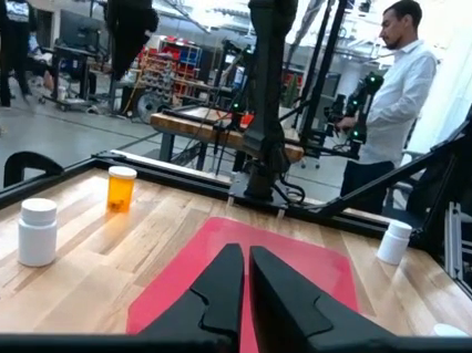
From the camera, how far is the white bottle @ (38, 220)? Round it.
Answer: ~39 centimetres
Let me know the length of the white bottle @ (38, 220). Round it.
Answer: ~8 centimetres
